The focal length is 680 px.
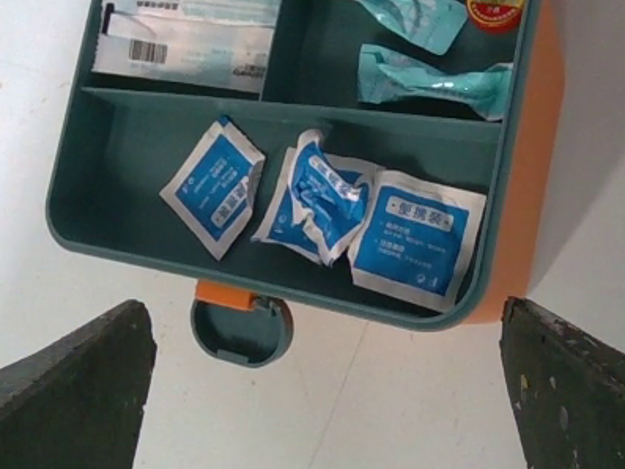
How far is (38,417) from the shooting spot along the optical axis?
3.59 inches

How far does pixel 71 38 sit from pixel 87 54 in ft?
0.689

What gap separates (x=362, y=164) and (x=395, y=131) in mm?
20

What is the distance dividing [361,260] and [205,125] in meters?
0.113

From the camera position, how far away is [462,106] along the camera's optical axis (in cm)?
26.6

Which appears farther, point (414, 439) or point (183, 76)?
point (414, 439)

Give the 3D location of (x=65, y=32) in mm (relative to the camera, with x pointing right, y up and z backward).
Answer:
(-190, 156, -524)

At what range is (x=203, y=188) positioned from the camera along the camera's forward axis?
320mm

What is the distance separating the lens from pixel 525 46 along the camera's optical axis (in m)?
0.239

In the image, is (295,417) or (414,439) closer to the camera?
(414,439)

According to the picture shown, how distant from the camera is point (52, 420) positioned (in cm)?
9.6

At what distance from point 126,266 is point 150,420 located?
105 millimetres

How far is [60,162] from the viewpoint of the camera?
329 millimetres

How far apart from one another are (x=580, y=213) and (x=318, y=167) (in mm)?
153

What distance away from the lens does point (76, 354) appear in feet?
0.357

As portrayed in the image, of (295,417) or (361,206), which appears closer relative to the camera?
(361,206)

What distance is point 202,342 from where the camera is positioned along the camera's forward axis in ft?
1.000

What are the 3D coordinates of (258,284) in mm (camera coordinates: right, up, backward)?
(-21, -20, -271)

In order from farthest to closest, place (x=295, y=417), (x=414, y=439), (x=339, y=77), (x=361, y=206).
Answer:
(x=295, y=417) > (x=414, y=439) > (x=339, y=77) > (x=361, y=206)

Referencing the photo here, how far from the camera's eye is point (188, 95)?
328 mm

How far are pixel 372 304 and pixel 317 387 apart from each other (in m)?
0.146

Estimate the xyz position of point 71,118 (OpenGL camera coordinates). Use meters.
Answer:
(-0.117, 0.056, -0.330)

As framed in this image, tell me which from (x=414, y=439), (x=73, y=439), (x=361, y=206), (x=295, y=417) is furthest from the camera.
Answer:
(x=295, y=417)
